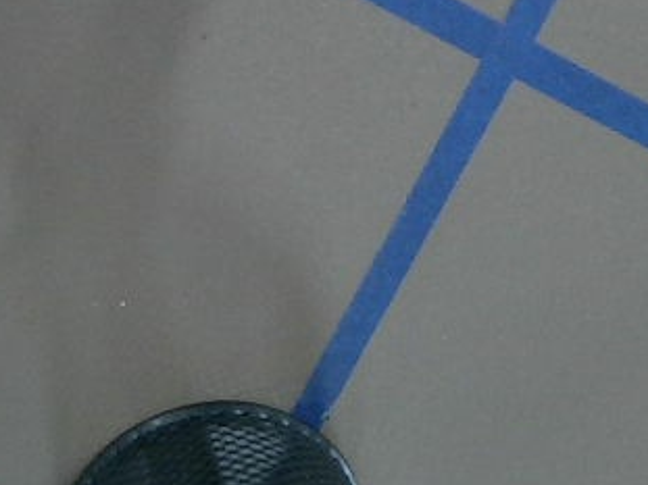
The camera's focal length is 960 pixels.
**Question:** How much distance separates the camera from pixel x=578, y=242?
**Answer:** 263 mm

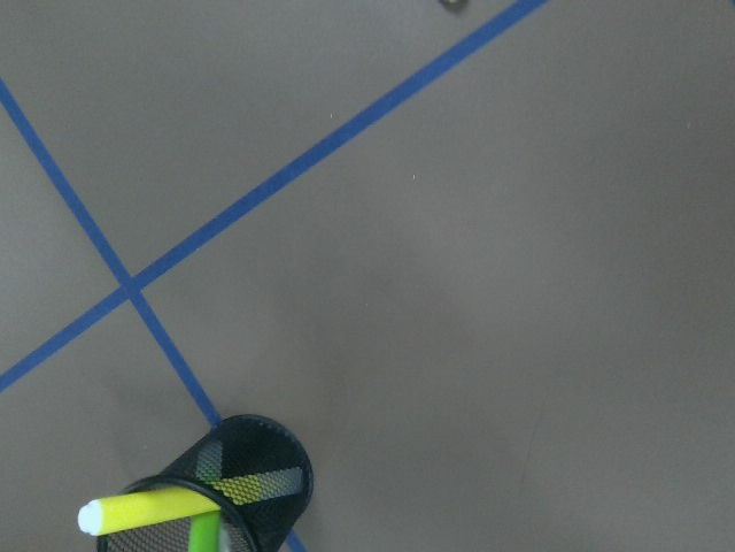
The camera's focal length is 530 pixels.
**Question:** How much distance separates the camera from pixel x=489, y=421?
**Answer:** 322 mm

